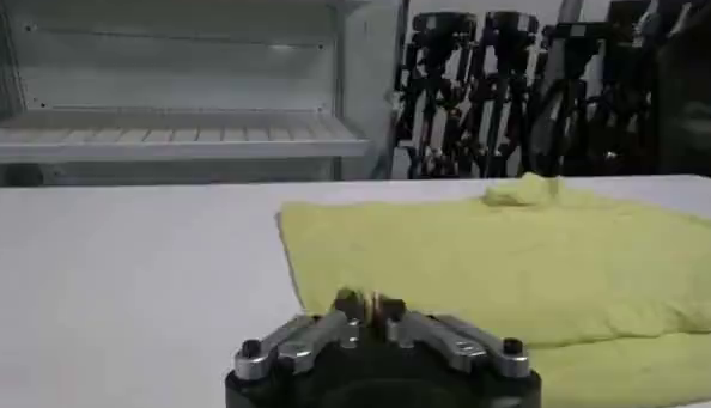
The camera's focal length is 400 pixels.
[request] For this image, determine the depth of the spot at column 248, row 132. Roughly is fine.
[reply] 102 centimetres
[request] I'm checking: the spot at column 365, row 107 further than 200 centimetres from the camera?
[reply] No
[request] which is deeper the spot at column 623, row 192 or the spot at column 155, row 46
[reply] The spot at column 155, row 46
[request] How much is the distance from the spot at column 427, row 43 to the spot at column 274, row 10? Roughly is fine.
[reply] 46 centimetres
